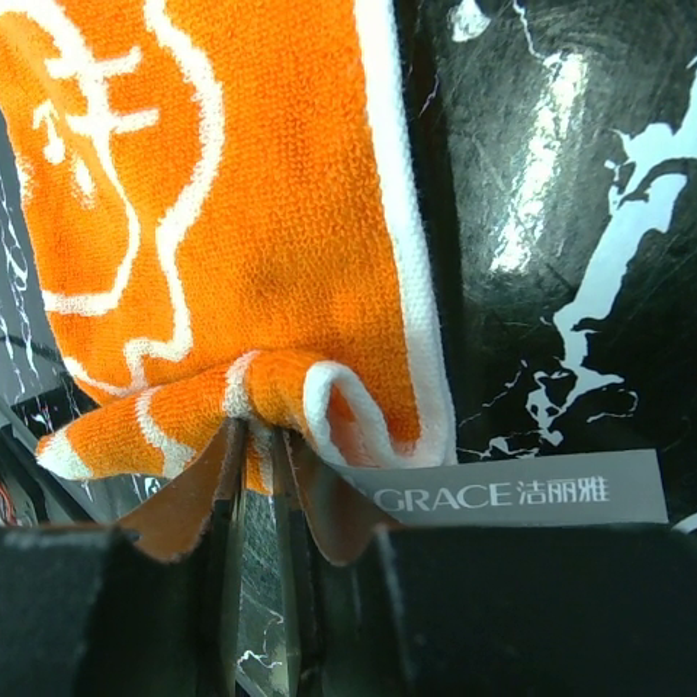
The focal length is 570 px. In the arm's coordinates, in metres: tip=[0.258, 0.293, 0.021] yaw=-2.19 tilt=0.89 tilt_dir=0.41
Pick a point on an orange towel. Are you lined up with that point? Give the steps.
Orange towel: pixel (219, 204)
Spot straight below the gripper: (259, 428)
Error right in the image: about -0.006 m
Error up in the image: about 0.058 m
Image right, in the arm's axes = (cos(yaw), sin(yaw)) = (cos(-2.19), sin(-2.19)) = (-0.580, -0.814)
Image up, in the arm's axes = (-sin(yaw), cos(yaw)) = (0.814, -0.580)
Move = error right * image right + error up * image up = -0.006 * (-0.580, -0.814) + 0.058 * (0.814, -0.580) = (0.051, -0.029) m
New position = tip + move = (0.258, 0.293) + (0.051, -0.029) = (0.309, 0.264) m
Distance to move = sqrt(0.051^2 + (-0.029)^2) = 0.059 m
Lined up (within 0.02 m)? 0.059 >= 0.02, so no
